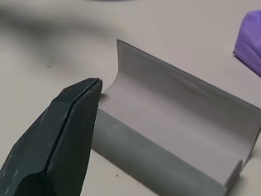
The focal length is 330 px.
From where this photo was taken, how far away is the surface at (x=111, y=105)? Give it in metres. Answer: 0.313 metres
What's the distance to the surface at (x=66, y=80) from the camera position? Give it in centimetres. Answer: 33.7 centimetres
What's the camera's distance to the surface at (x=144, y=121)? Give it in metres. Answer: 0.303 metres
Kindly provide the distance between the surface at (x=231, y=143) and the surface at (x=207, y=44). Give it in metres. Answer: 0.169 metres
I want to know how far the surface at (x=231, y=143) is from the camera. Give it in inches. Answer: 11.3 inches
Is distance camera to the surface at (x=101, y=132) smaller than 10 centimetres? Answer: no
